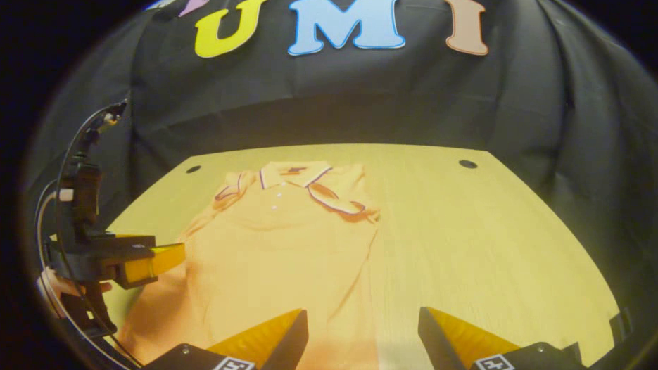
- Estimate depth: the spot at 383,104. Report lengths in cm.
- 63.2 cm
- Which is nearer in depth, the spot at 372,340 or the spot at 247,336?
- the spot at 247,336
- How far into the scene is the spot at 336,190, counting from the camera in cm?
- 42.2 cm
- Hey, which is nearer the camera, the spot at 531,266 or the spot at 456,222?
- the spot at 531,266
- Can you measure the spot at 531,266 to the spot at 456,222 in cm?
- 15.8 cm
